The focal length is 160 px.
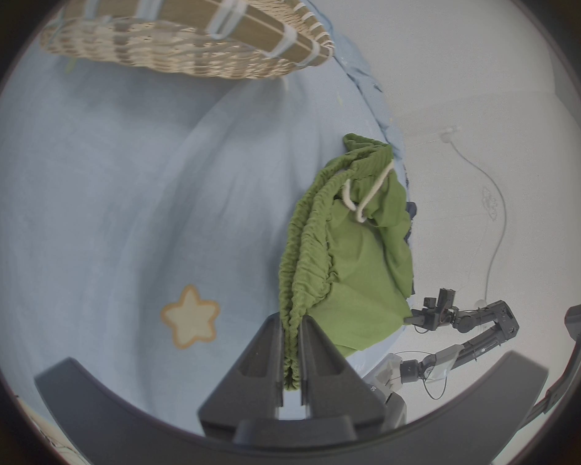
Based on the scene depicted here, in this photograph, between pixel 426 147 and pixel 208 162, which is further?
pixel 426 147

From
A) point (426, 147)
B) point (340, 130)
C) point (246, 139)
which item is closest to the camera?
point (246, 139)

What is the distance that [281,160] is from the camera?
139mm

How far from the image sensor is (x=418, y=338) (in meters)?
0.60

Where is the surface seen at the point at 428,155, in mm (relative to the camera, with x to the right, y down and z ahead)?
(1051, -582, 900)

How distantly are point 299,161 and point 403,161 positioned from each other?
4.459 feet

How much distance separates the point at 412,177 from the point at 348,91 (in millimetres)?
965

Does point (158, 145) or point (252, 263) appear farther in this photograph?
point (252, 263)

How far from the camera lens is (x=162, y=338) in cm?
6.2

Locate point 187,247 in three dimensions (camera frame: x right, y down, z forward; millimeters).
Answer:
(-58, 9, 81)

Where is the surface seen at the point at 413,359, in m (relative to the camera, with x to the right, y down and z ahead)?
(0.654, 0.676, 0.574)

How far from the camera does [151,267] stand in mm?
65

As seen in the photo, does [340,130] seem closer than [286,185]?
No

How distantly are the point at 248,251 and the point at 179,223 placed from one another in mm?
48

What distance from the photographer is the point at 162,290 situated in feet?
0.22

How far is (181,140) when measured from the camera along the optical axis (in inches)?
3.08

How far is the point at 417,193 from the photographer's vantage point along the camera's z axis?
91.7 cm

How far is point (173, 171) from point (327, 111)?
25.4cm

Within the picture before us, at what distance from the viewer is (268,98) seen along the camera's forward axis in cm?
13.2

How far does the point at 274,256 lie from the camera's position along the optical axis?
0.407 feet

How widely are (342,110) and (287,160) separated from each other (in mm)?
254

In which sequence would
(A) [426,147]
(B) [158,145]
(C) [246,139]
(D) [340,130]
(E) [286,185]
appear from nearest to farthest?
(B) [158,145] < (C) [246,139] < (E) [286,185] < (D) [340,130] < (A) [426,147]

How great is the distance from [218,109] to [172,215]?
0.09 meters
